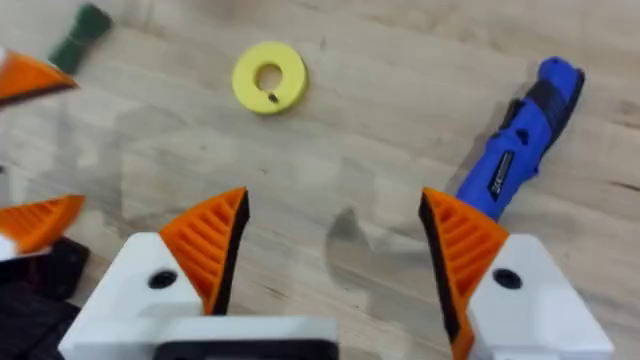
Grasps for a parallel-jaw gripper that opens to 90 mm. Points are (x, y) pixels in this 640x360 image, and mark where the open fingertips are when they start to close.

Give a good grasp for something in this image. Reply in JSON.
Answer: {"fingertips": [[271, 80], [305, 50]]}

